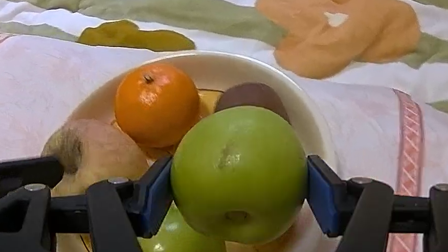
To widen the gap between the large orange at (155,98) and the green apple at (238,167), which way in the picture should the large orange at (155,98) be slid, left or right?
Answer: left
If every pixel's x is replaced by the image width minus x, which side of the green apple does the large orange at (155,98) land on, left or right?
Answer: right
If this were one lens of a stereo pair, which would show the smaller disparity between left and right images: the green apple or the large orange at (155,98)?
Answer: the large orange
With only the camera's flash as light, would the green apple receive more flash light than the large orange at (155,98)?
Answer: yes
